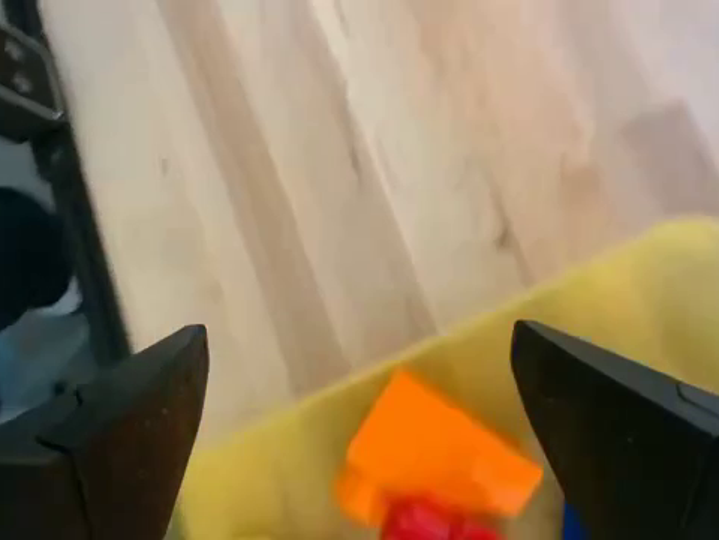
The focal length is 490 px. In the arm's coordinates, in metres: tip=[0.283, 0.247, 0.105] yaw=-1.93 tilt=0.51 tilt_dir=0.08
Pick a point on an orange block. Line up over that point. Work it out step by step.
Orange block: at (439, 449)
Where the gripper would land: (408, 334)
Offset right in the image: about 0.013 m
Offset up in the image: about -0.041 m
Image right, in the arm's axes = (cos(yaw), sin(yaw)) = (cos(-1.93), sin(-1.93)) = (-0.352, -0.936)
Image up, in the arm's axes = (-sin(yaw), cos(yaw)) = (0.936, -0.352)
Move = offset right * image right + offset up * image up = 0.013 * (-0.352, -0.936) + (-0.041) * (0.936, -0.352) = (-0.043, 0.002) m
Goal = tip + move = (0.283, 0.247) + (-0.043, 0.002) = (0.240, 0.249) m
Length of the move = sqrt((-0.043)^2 + 0.002^2) = 0.043 m
Already lined up (within 0.02 m)? 0.043 >= 0.02, so no
